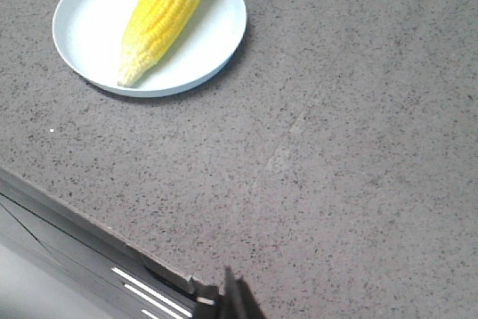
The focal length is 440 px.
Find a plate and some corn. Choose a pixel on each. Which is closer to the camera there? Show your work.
Plate: at (90, 20), depth ≈ 44.0 cm
Corn: at (161, 15), depth ≈ 39.1 cm
Compare the depths: 39.1 < 44.0
Closer: corn
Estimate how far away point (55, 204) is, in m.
0.359
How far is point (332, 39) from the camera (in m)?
0.434
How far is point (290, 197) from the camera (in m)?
0.353
